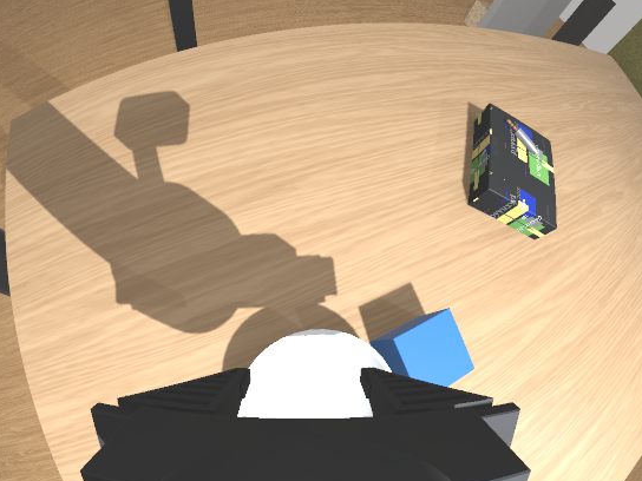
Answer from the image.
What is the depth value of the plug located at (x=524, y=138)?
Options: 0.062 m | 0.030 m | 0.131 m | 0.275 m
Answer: 0.275 m
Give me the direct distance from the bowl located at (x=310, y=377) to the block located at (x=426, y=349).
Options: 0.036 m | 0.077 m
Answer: 0.077 m
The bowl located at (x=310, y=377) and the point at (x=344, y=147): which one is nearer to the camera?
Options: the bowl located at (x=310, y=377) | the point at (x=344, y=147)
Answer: the bowl located at (x=310, y=377)
